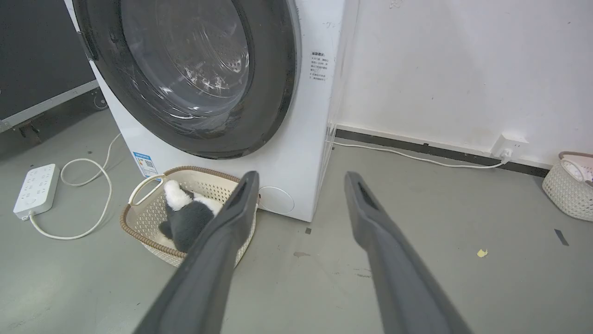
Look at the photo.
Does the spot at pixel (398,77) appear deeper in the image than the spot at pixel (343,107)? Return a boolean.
false

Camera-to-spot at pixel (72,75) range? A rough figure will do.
about 40 in

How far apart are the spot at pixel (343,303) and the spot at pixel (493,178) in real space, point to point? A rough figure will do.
about 32 in

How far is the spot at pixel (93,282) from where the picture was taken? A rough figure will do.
about 21 in

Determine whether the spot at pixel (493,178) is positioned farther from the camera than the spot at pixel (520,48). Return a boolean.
true

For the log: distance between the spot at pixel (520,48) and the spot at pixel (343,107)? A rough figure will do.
about 24 in

